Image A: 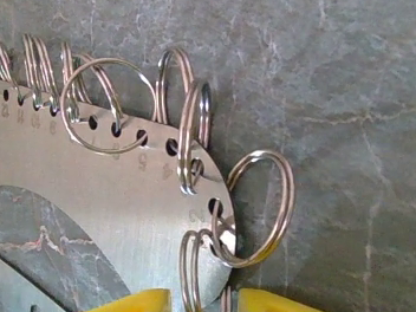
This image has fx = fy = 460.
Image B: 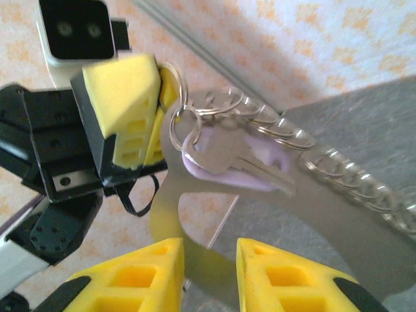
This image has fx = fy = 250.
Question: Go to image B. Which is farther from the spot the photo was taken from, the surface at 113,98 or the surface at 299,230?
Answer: The surface at 299,230

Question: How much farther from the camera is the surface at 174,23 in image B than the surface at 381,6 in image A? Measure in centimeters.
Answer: 69.5 centimeters

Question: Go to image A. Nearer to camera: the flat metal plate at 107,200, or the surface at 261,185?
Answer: The surface at 261,185

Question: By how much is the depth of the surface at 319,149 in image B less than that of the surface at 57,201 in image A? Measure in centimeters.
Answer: 4.0 centimeters

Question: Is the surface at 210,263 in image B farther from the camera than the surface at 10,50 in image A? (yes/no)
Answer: No

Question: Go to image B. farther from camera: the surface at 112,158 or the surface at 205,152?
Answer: The surface at 112,158

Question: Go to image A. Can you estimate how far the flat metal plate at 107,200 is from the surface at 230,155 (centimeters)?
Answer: Approximately 4.3 centimeters

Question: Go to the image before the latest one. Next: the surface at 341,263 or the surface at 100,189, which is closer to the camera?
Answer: The surface at 341,263

